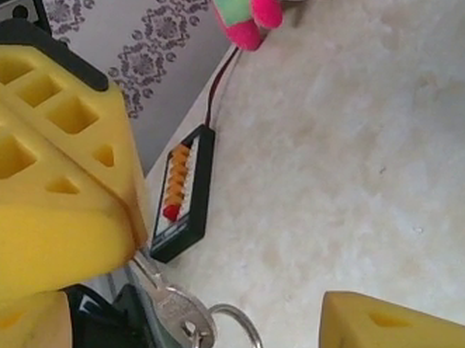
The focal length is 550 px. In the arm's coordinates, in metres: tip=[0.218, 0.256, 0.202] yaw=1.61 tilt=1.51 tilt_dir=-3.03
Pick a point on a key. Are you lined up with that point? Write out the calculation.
Key: at (167, 302)
Where the gripper would land, going straight down: below the picture
Offset right in the picture ≈ -0.017 m
Offset up in the picture ≈ 0.019 m
Picture right, in the arm's axes = (cos(yaw), sin(yaw)) = (cos(1.61), sin(1.61)) = (-0.039, 0.999)
Picture up, in the arm's axes = (-sin(yaw), cos(yaw)) = (-0.999, -0.039)
Move = offset right · picture right + offset up · picture up = -0.017 · (-0.039, 0.999) + 0.019 · (-0.999, -0.039) = (-0.018, -0.018) m
New position = tip + move = (0.218, 0.256) + (-0.018, -0.018) = (0.200, 0.238) m
Length of the move = √((-0.018)² + (-0.018)²) = 0.025 m
Lined up (within 0.02 m)? 0.025 ≥ 0.02, so no
